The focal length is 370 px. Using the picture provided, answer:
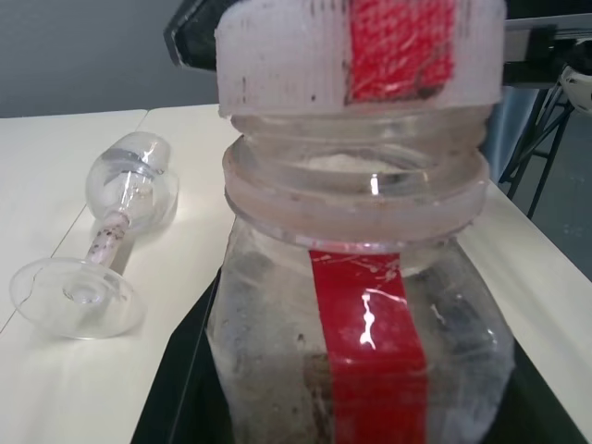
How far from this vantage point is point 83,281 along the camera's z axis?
253 millimetres

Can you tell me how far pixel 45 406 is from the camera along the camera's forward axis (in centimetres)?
20.6

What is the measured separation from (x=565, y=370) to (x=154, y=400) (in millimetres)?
250

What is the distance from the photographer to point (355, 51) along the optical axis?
0.200 ft

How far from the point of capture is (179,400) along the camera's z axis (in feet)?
0.19

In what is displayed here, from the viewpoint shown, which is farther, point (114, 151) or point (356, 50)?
point (114, 151)

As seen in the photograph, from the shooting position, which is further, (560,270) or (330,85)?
(560,270)

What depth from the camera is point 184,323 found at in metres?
0.07

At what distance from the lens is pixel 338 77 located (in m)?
0.06

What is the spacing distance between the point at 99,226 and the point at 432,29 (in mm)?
345

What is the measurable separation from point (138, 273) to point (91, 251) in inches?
1.52

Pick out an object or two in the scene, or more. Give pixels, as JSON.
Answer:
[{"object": "wine glass", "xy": [102, 245]}]

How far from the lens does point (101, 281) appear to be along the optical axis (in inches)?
10.00

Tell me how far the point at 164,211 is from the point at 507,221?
12.39 inches

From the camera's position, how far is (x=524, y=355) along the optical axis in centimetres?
6.9

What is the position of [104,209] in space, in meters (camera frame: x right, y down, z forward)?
(-0.163, -0.012, 0.305)

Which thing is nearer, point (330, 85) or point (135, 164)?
point (330, 85)

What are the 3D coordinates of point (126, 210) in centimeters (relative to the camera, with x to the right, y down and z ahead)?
(-14.4, -1.1, 30.4)
